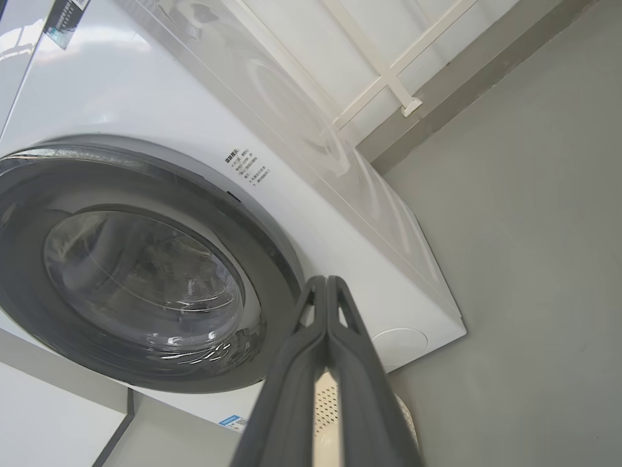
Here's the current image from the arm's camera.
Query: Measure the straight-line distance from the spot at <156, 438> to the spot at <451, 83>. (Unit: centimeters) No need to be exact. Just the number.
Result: 167
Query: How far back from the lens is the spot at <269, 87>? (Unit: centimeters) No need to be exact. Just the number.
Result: 48
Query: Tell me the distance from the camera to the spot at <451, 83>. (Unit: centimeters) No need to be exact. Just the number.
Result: 103
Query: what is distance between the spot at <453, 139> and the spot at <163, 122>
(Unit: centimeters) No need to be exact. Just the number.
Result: 88
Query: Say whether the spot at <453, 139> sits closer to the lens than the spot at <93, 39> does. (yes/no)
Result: no
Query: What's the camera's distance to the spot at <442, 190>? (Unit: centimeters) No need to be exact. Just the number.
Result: 85
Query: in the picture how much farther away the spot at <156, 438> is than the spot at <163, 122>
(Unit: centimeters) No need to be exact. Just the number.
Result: 87
